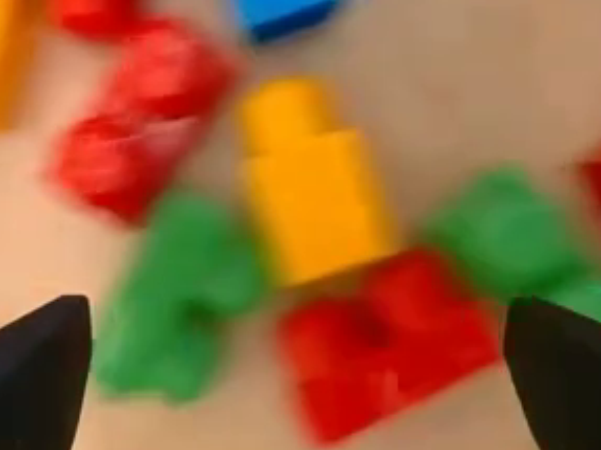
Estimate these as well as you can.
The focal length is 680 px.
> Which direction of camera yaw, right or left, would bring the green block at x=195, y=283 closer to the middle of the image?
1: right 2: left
2
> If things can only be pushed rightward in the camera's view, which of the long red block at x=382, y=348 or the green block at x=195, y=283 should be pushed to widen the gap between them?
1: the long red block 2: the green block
1
